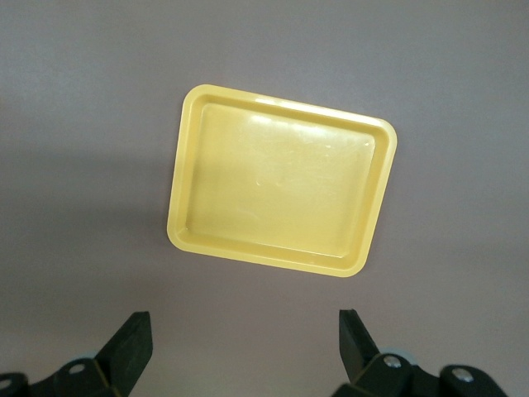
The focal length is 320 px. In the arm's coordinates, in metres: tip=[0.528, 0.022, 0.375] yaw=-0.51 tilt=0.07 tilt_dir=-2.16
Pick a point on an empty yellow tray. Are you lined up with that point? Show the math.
Empty yellow tray: pixel (281, 190)
Going straight down, the gripper lands at: (259, 192)
Gap right in the picture ≈ 0.037 m
Gap up in the picture ≈ 0.003 m
Picture right, in the arm's axes = (cos(yaw), sin(yaw)) = (cos(-0.51), sin(-0.51)) = (0.873, -0.488)
Picture up, in the arm's axes = (-sin(yaw), cos(yaw)) = (0.488, 0.873)
Move = gap right × picture right + gap up × picture up = 0.037 × (0.873, -0.488) + 0.003 × (0.488, 0.873) = (0.034, -0.015) m
New position = tip + move = (0.528, 0.022) + (0.034, -0.015) = (0.562, 0.007) m
Length of the move = √(0.034² + (-0.015)²) = 0.037 m
Lined up (within 0.02 m)? 0.037 ≥ 0.02, so no
